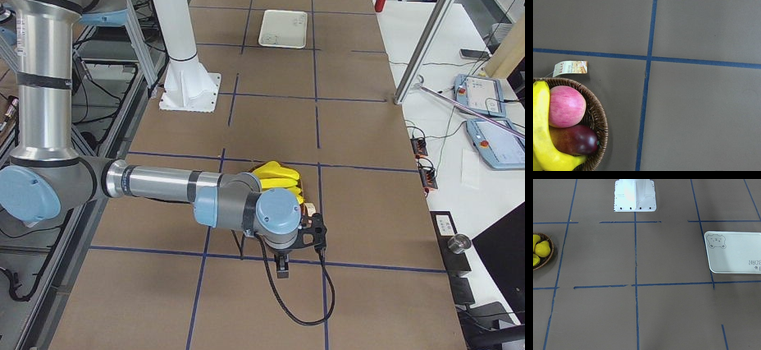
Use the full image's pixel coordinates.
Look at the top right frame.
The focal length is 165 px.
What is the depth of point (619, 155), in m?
0.37
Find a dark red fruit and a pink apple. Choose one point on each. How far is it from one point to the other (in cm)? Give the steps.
Dark red fruit: at (578, 139), depth ~ 32.0 cm
Pink apple: at (564, 106), depth ~ 30.7 cm
Gap across the image ~ 6.8 cm
Depth gap = 32.0 - 30.7 = 1.3 cm
Total distance = sqrt(gap across the image**2 + depth gap**2) = sqrt(6.8**2 + 1.3**2) = 6.9 cm
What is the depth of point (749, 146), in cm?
34.5
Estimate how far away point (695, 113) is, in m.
0.36
